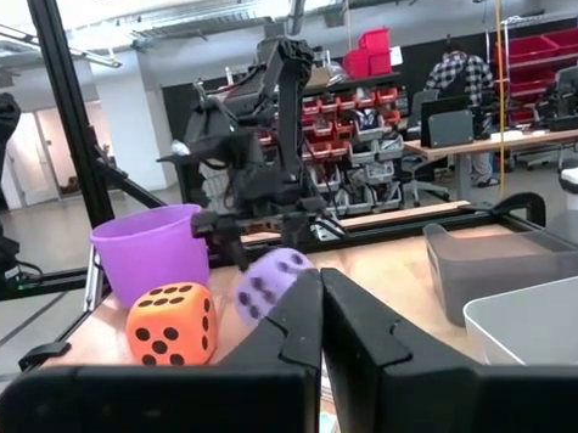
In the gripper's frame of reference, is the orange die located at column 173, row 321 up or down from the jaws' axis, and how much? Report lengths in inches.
7.7 in down
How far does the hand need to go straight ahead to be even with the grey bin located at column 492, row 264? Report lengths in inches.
about 10.7 in
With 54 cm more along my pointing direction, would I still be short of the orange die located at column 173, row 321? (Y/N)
N
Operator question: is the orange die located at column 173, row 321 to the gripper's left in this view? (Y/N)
Y
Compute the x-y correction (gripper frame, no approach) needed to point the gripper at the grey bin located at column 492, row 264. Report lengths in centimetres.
21.2 cm right / 13.5 cm down
